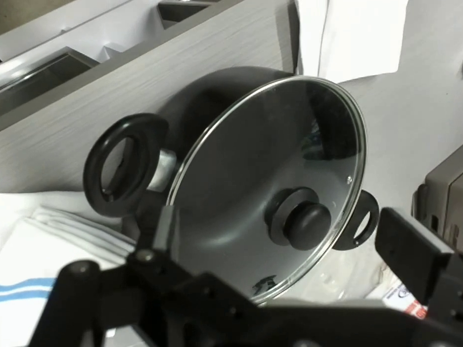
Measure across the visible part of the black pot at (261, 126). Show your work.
True size ≈ 23.0 cm
Edge pixels: (188, 86), (289, 284)
Size in pixels = √((289 - 188)² + (284 - 86)²) = 222 px
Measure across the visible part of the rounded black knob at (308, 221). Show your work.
True size ≈ 4.8 cm
Edge pixels: (295, 248), (318, 203)
Size in pixels = √((318 - 295)² + (248 - 203)²) = 51 px
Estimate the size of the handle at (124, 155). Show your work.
True size ≈ 8.0 cm
Edge pixels: (97, 212), (146, 113)
Size in pixels = √((146 - 97)² + (212 - 113)²) = 110 px
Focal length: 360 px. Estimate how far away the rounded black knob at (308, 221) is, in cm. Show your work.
Depth = focal length · true size / size in pixels = 360 · 4.8 / 51 = 33.9 cm
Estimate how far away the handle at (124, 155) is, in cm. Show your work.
Depth = focal length · true size / size in pixels = 360 · 8.0 / 110 = 26.2 cm
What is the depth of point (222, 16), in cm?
36.3
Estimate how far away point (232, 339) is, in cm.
7.8
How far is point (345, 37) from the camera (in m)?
0.44
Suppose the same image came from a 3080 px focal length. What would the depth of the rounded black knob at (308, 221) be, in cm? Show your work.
Depth = focal length · true size / size in pixels = 3080 · 4.8 / 51 = 289.9 cm
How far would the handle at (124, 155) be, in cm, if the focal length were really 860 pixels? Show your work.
Depth = focal length · true size / size in pixels = 860 · 8.0 / 110 = 62.5 cm
